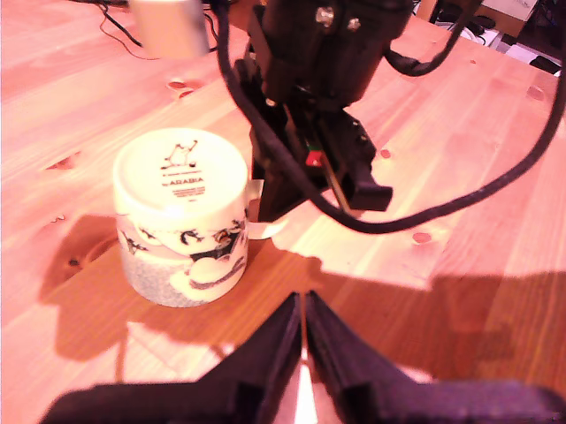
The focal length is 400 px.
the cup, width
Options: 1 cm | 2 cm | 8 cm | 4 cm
8 cm
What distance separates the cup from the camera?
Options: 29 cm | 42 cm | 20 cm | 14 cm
20 cm
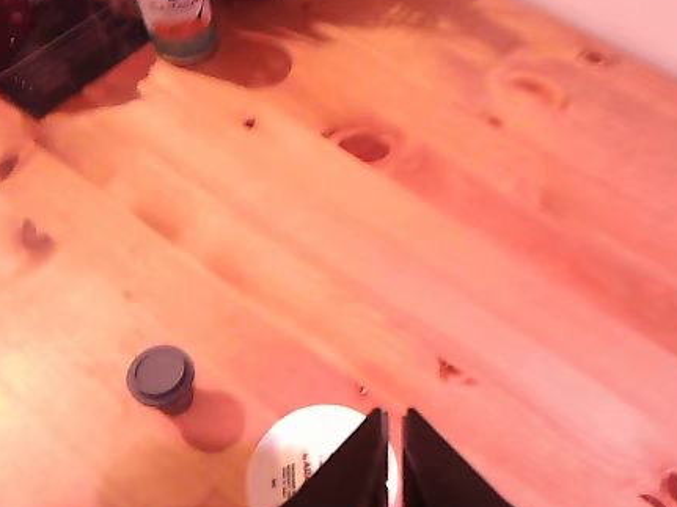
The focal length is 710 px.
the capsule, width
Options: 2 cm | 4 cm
4 cm
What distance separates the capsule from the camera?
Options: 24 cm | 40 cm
40 cm
